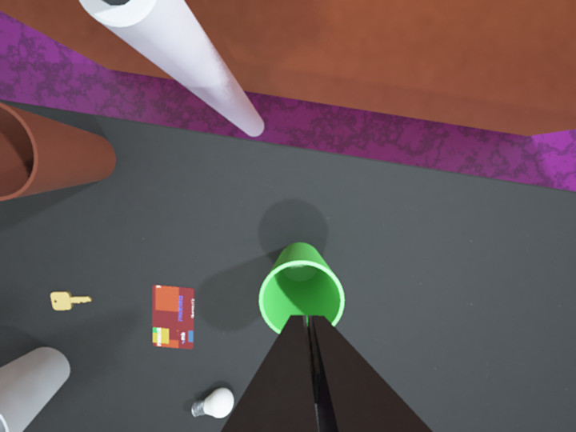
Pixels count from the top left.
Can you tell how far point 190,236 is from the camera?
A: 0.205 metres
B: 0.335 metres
B
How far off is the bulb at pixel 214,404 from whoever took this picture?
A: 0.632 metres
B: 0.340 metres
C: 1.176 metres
B
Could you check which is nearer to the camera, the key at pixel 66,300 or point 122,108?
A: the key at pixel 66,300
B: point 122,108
A
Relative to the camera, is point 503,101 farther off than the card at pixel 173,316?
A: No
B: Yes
B
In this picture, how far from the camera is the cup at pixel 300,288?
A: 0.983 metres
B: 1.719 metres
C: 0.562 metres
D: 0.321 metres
D
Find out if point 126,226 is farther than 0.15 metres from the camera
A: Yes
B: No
A
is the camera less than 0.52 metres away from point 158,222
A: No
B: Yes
B
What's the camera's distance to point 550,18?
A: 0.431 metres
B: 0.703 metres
A
